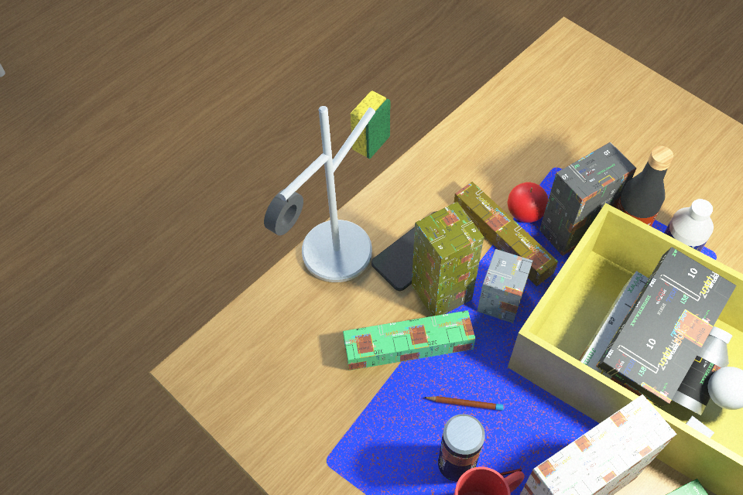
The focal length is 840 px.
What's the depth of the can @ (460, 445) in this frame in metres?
1.05
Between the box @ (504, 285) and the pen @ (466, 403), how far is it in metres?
0.18
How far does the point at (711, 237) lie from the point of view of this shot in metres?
1.36
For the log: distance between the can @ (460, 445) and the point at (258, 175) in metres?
1.33
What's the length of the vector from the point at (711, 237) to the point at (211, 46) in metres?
1.63
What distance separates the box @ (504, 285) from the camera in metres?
1.21
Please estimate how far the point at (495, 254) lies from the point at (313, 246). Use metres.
0.30
